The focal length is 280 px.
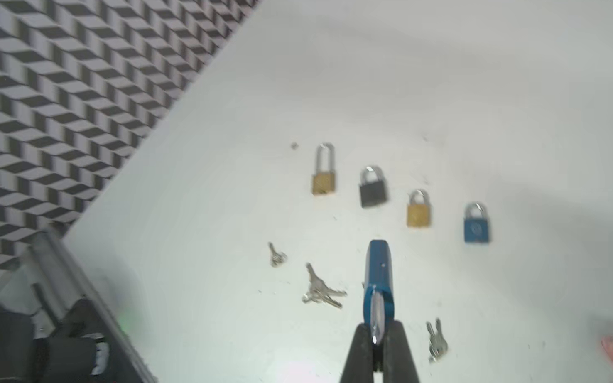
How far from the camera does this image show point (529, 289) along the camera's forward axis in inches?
8.98

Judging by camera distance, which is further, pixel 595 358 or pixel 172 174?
pixel 172 174

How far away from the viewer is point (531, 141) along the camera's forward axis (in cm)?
27.3

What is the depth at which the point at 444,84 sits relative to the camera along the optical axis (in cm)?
35.7

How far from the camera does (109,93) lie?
616 millimetres

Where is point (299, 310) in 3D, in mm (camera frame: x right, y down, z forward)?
(-4, 131, 336)

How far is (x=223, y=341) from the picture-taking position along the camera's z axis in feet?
1.214

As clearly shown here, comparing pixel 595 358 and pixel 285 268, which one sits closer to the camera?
pixel 595 358

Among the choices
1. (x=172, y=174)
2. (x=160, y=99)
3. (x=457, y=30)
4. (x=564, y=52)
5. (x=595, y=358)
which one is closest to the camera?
(x=595, y=358)

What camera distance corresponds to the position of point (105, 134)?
642 mm

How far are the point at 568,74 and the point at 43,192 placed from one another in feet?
2.819

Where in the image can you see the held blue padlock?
(378, 267)

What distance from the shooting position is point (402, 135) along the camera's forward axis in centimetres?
35.8

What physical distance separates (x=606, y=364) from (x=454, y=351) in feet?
0.406

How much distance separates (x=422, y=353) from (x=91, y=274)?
516mm

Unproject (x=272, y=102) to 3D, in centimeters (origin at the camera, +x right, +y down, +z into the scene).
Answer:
(-5.1, -14.3, 50.4)

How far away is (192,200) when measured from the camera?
49.6 cm

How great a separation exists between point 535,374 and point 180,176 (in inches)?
21.52
